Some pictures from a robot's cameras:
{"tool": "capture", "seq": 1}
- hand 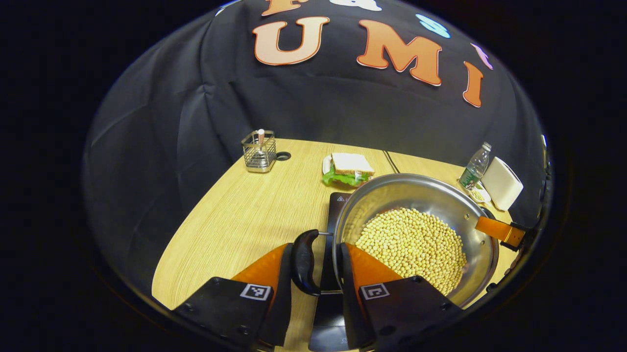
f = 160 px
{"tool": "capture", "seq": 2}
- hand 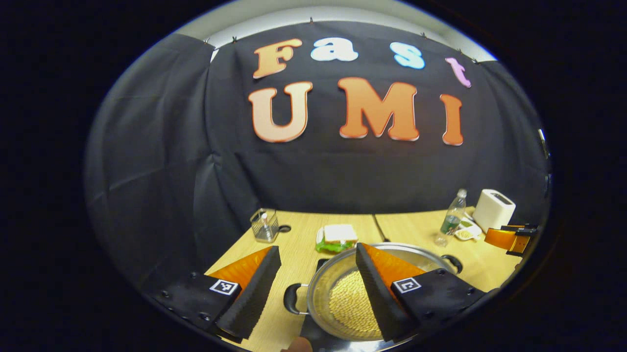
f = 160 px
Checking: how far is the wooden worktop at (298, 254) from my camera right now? About 44.5 cm
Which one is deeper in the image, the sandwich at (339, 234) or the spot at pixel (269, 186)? The spot at pixel (269, 186)
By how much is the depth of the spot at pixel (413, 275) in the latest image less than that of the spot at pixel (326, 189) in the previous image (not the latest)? 32.7 cm
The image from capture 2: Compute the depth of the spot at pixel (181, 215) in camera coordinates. About 49.6 cm
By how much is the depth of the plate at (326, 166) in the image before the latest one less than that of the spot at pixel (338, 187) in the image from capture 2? 24.1 cm
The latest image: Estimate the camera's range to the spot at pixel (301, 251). About 45.8 cm
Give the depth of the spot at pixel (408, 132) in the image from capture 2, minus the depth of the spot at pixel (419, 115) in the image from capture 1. 8.7 cm
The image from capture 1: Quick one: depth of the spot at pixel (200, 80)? About 41.5 cm
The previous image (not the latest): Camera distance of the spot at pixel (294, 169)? About 46.1 cm
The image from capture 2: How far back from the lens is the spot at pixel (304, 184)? About 73.1 cm
